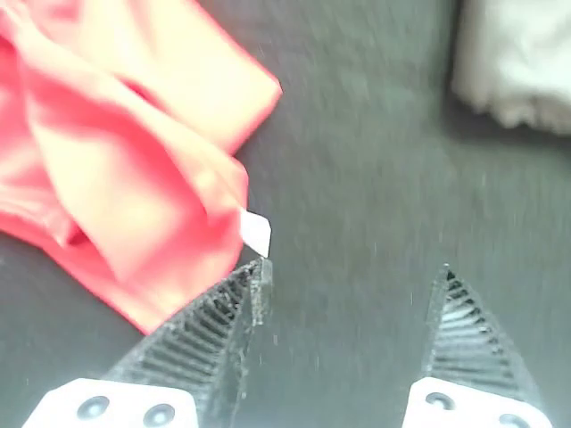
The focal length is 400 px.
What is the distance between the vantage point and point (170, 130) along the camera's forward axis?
0.17 meters

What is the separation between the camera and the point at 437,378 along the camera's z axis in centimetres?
8.3

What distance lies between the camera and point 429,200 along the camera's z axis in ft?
0.68

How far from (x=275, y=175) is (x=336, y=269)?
0.06m

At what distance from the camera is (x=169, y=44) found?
0.18 m

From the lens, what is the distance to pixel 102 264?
0.620 feet

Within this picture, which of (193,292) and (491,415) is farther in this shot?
(193,292)

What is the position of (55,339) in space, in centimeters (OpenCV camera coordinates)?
(-11.5, 6.0, 19.3)

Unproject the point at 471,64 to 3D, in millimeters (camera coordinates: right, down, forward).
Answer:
(79, -67, 181)

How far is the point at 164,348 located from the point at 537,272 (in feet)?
0.66

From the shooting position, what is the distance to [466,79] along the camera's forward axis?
0.603ft

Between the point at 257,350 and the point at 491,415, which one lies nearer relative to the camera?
the point at 491,415

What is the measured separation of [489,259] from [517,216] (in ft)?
0.09

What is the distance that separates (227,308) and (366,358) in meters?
0.12

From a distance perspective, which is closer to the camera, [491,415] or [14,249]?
[491,415]

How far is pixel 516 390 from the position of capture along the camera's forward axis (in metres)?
0.08

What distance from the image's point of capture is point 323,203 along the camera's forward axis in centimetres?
20.1

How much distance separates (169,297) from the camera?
19.1cm

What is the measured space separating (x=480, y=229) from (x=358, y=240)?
0.07 m

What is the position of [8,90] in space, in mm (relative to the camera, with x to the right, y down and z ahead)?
(-128, -55, 179)

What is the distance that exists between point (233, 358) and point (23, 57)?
152mm
